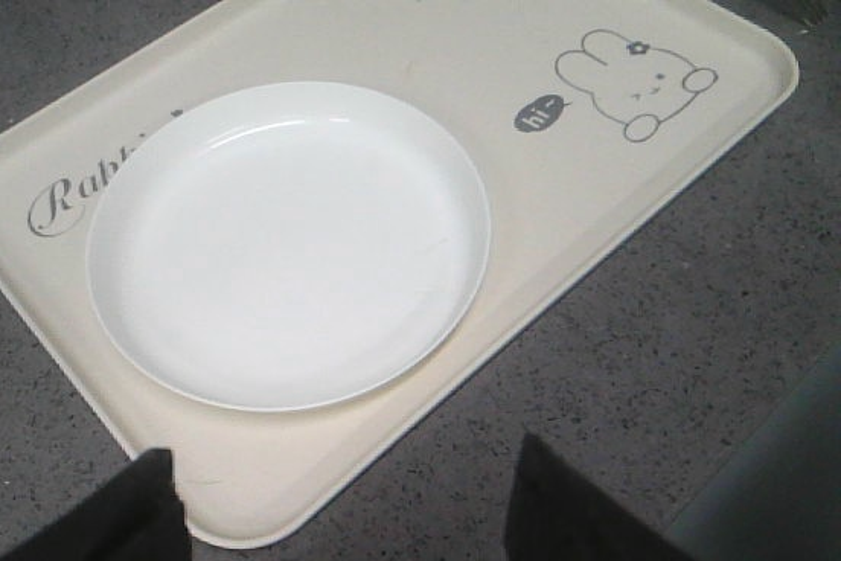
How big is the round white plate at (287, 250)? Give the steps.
Physical span ≈ 18.2 cm
Edge pixels: (89, 246), (488, 246)
Span in the image = 488 - 89 = 399 px
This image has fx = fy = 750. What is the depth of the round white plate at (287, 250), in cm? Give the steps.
Depth = focal length · physical span / span in the image = 750 · 18.2 / 399 = 34.2 cm
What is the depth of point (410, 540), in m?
0.28
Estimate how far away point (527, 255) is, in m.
0.34
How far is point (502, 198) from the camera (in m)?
0.36
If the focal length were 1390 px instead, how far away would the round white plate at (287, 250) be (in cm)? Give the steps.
Depth = focal length · physical span / span in the image = 1390 · 18.2 / 399 = 63.4 cm
